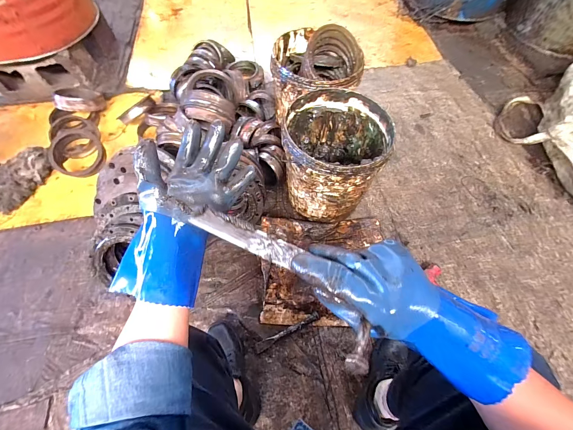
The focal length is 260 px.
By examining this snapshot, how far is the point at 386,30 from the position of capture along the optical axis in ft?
4.333

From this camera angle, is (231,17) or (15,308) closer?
(15,308)

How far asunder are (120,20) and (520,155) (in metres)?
1.908

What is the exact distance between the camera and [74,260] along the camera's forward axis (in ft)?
2.768

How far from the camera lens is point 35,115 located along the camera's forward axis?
1080 mm

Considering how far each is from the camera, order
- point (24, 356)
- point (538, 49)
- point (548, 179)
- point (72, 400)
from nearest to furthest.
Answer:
point (72, 400) → point (24, 356) → point (548, 179) → point (538, 49)

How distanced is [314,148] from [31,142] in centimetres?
111.4

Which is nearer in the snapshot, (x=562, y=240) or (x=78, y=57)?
(x=562, y=240)

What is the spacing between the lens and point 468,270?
788 millimetres

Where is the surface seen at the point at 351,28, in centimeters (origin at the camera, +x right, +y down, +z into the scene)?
(33.6, -97.4, 135.0)

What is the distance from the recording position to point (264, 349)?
2.396ft

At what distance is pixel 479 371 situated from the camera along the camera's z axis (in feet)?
0.816

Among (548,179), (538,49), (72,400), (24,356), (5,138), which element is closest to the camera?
(72,400)

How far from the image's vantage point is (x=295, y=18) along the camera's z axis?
4.680 ft

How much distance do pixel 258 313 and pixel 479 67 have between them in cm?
144.9

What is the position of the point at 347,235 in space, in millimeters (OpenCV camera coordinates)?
(201, 69, 855)

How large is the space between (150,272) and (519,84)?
1.579 m

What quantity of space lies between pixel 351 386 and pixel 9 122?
158.9 cm

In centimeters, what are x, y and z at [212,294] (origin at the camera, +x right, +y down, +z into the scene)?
(-22.8, 24.6, 79.9)

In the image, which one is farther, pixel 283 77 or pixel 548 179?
pixel 548 179

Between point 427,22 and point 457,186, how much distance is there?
3.203 ft

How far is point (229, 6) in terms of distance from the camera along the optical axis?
1444mm

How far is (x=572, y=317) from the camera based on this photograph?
679mm
